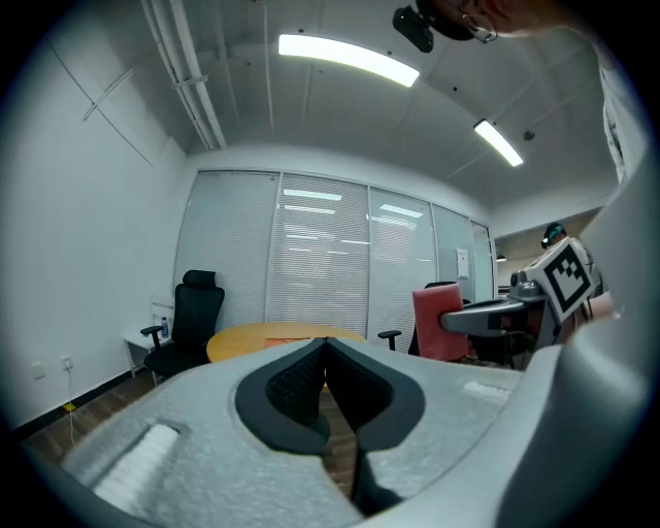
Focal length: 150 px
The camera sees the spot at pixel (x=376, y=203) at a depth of 196.2 cm.
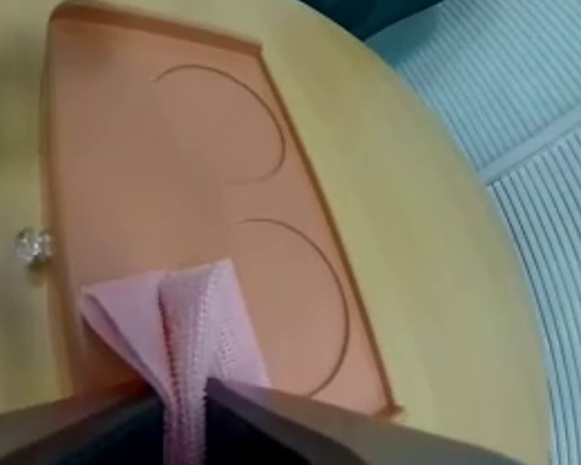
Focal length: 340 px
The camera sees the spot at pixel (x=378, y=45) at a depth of 115.7 cm.
